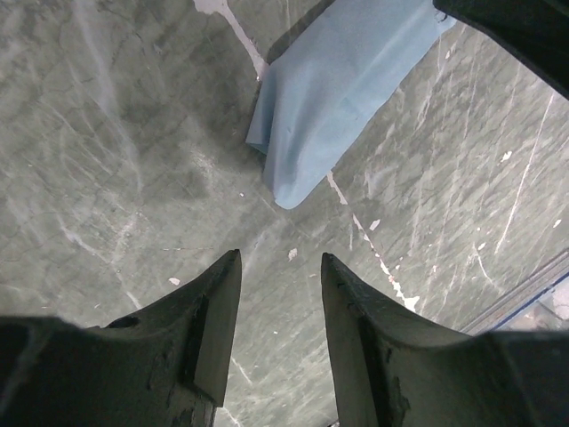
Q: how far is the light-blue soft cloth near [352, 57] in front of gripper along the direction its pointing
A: Approximately 7 cm
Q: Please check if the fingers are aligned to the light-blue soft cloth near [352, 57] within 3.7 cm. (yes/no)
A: No
